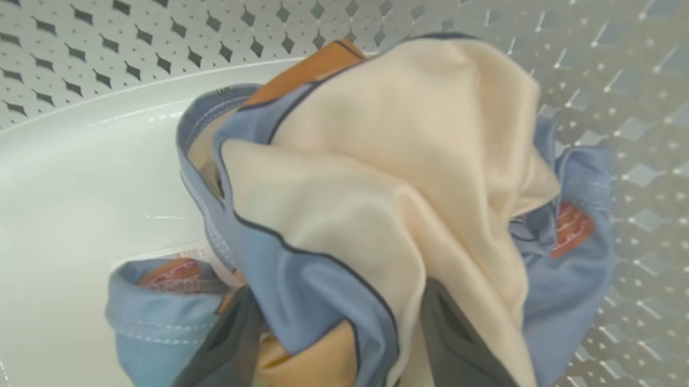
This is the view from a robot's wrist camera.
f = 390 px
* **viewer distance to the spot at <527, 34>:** 18.3 centimeters
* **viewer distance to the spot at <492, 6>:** 17.8 centimeters
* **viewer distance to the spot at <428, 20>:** 17.3 centimeters
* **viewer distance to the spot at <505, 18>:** 18.0 centimeters
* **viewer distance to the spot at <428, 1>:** 17.1 centimeters
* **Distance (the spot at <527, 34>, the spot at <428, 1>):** 4.8 centimeters
